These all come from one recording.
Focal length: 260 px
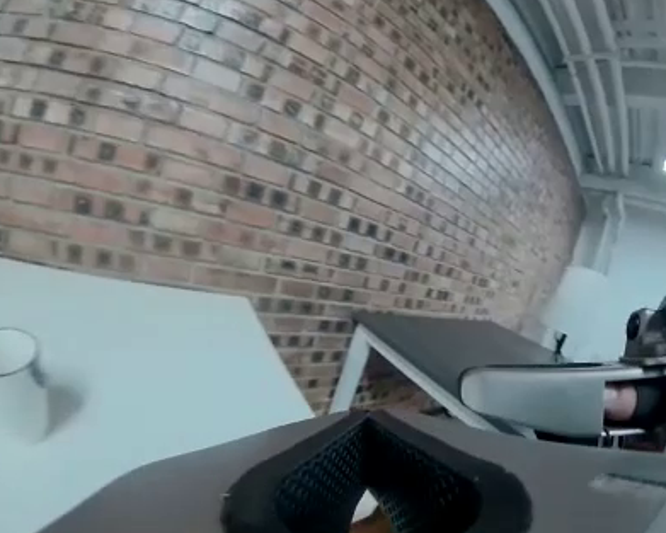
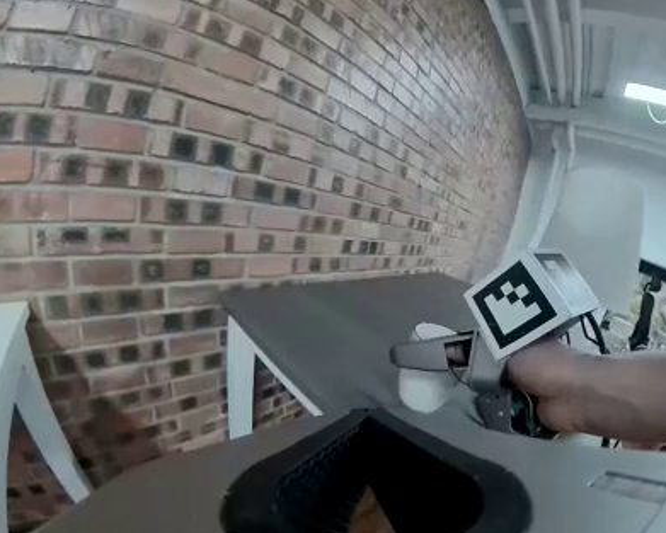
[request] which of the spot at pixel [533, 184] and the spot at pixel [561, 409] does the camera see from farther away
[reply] the spot at pixel [533, 184]
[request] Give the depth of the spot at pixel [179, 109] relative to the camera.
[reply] 39.8 centimeters
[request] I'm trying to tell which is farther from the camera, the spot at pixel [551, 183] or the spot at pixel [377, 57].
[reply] the spot at pixel [551, 183]
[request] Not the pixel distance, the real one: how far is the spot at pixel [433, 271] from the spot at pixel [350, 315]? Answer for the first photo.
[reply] 44.9 centimeters
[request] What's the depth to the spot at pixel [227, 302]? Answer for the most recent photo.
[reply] 53.5 centimeters
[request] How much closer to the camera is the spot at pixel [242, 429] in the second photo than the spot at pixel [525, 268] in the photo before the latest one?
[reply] 98.8 centimeters
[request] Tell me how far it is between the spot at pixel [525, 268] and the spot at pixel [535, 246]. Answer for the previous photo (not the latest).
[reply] 21.2 centimeters
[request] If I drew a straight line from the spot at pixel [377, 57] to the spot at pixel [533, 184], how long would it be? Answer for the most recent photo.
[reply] 288.5 centimeters
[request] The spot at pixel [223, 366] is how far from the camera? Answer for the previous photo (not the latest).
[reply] 40.2 centimeters
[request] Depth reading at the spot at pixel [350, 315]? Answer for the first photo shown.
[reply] 91.9 centimeters
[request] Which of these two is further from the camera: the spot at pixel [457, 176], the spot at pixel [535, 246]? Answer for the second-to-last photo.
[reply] the spot at pixel [535, 246]
